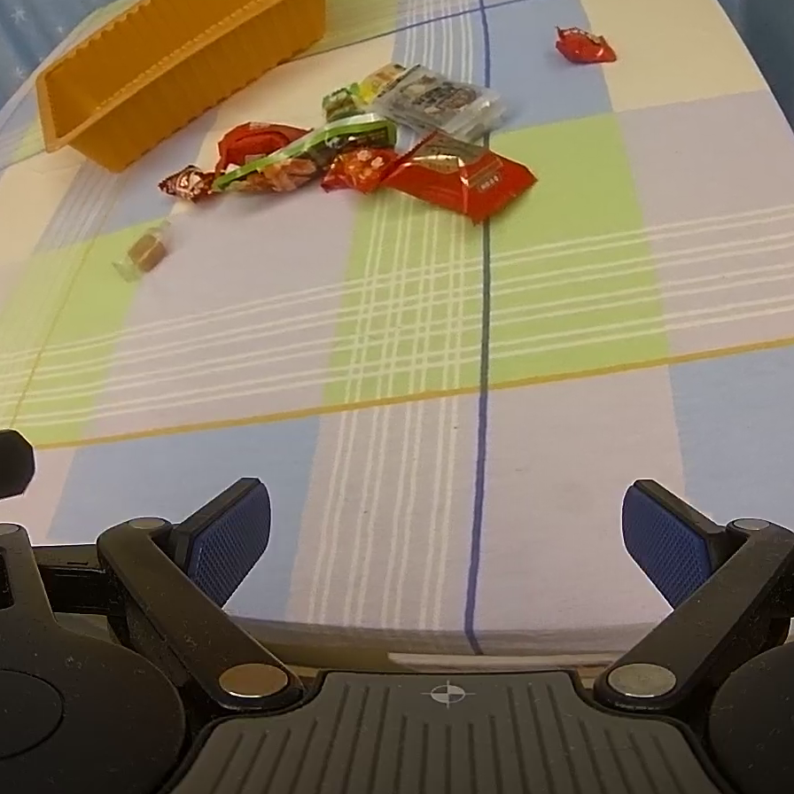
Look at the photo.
Suppose another picture is butted against this photo's right edge. Is the orange plastic tray at (229, 35) nearer that shared border than the opposite edge?
no
Which horizontal direction in the image must a gripper holding the red candy at (579, 47) go to deliver it to the red packet at (446, 171), left or right?
left
Counting items across the picture from one side, which side, right or left, should you count from for the red packet at (446, 171) to be counted after the red candy at (579, 47)?
right
